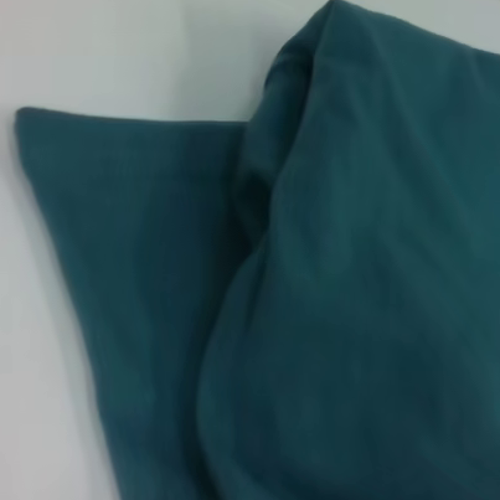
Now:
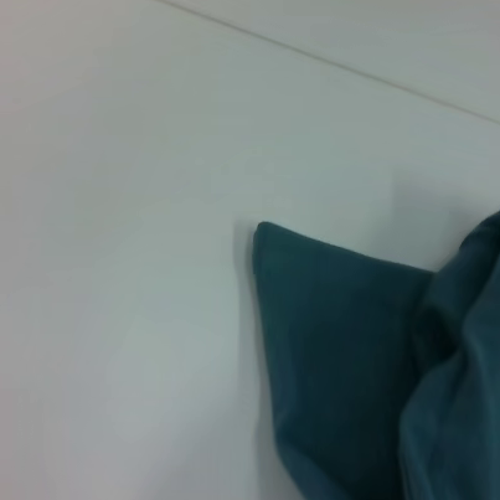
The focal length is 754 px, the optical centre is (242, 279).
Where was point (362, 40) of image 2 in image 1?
out of view
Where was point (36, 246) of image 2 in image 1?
out of view
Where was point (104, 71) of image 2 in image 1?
out of view
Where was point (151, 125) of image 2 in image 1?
out of view
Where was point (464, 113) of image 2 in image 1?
out of view
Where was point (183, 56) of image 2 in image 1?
out of view
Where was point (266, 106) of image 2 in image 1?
out of view
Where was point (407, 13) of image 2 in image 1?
out of view
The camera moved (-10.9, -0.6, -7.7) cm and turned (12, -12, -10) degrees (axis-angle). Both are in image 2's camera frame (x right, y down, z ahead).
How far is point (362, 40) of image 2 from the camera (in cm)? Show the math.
Match in image 1: out of view, so can't triangulate
Depth by eye: about 39.7 cm
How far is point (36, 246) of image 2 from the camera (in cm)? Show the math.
Match in image 1: out of view, so can't triangulate
Depth by eye: about 27.9 cm
